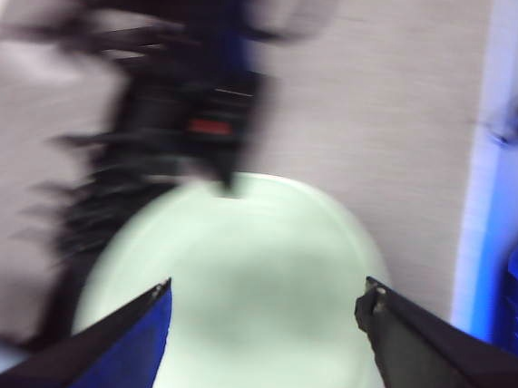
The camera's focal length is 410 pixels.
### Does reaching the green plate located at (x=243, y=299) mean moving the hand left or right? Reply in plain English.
In this image, the green plate located at (x=243, y=299) sits on the gripper's left.

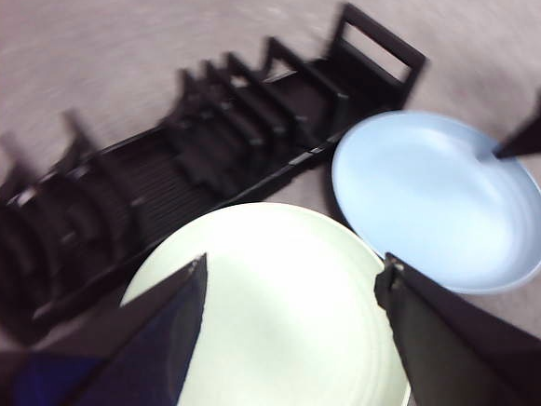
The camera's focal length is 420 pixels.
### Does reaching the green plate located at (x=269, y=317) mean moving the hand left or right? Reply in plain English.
In this image, the green plate located at (x=269, y=317) sits on the gripper's left.

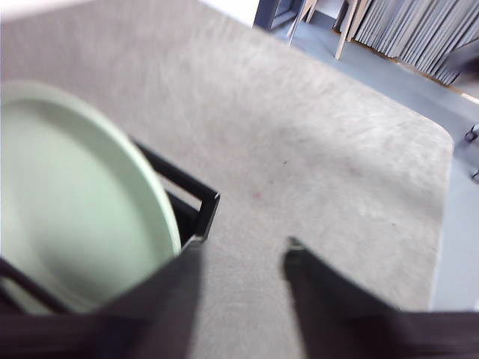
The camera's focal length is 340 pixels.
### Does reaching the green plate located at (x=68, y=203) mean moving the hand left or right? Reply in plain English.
In this image, the green plate located at (x=68, y=203) sits on the gripper's left.

